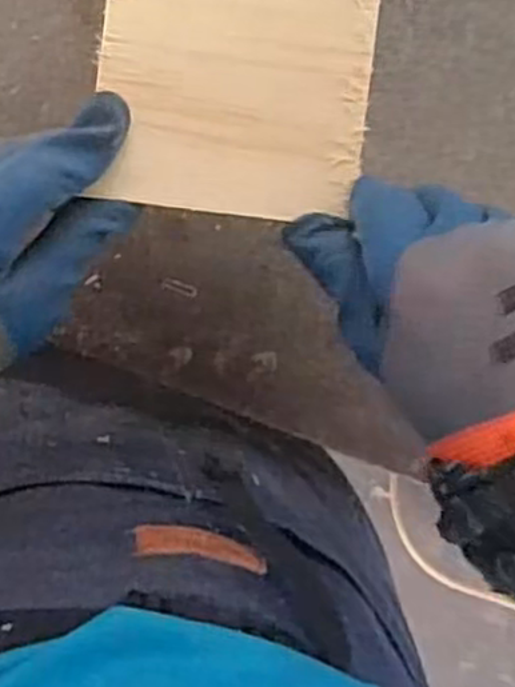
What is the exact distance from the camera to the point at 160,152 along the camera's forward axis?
0.36 m

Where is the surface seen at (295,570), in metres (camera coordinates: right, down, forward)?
(0.016, 0.105, 0.461)

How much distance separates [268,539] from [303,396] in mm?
144

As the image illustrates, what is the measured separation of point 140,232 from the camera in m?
0.56

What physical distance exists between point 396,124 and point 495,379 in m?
0.27

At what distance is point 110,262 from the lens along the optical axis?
556mm

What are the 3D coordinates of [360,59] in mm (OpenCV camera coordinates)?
(44, -120, 365)

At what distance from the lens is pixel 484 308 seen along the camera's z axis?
0.33 meters

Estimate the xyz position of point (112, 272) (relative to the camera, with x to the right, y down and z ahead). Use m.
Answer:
(-0.093, -0.045, 0.558)

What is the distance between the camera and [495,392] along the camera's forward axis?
0.34m

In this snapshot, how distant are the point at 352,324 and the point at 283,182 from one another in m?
0.07

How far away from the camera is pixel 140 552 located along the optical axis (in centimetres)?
42.2

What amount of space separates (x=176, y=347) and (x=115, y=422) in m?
0.06

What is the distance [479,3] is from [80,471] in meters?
0.39

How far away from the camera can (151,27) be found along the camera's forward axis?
348mm

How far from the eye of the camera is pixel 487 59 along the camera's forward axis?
574mm

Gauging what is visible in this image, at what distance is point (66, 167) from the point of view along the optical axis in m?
0.32
